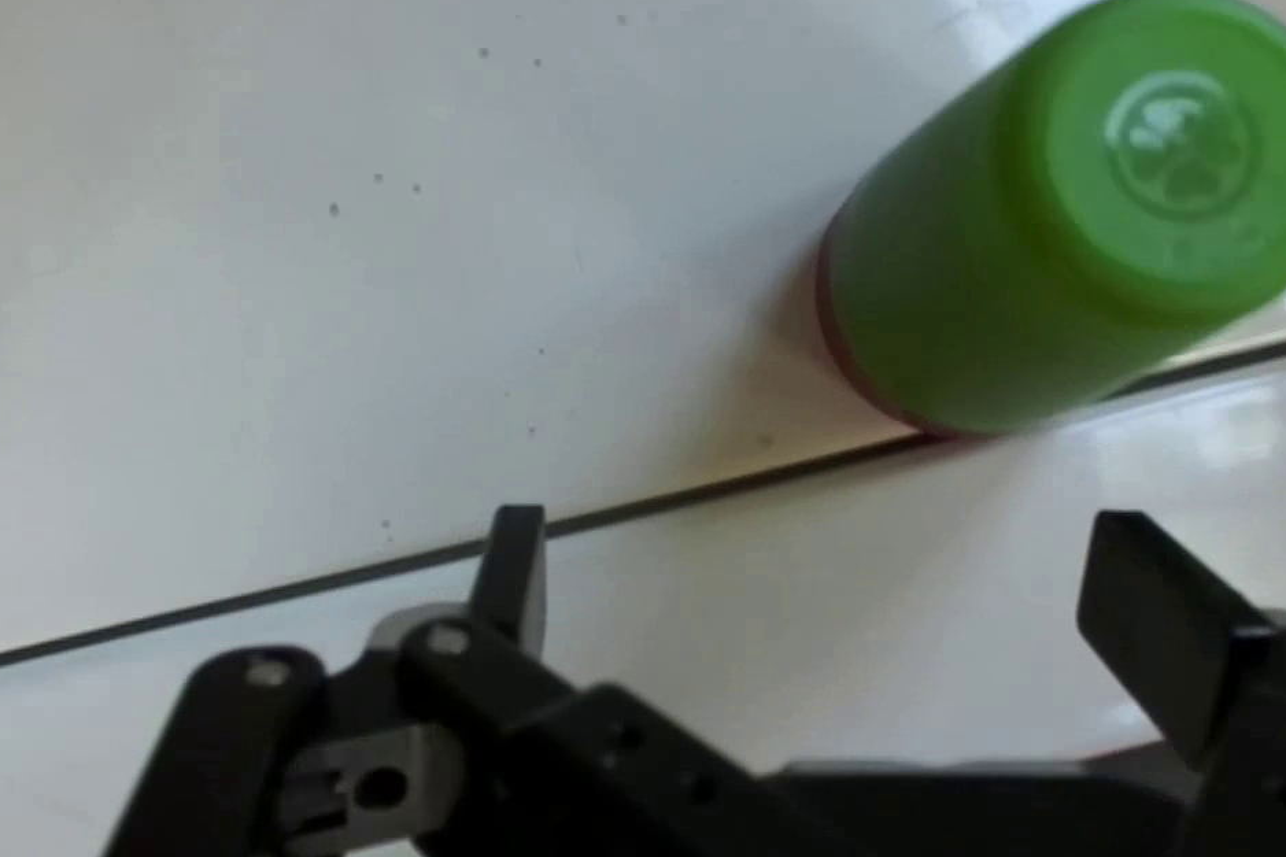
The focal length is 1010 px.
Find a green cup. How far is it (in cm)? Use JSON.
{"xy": [1086, 226], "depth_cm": 15.3}
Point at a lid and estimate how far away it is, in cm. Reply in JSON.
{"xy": [215, 348], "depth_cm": 25.6}
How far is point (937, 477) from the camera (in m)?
0.249
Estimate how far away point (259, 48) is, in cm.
26.4
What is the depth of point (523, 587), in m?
0.130
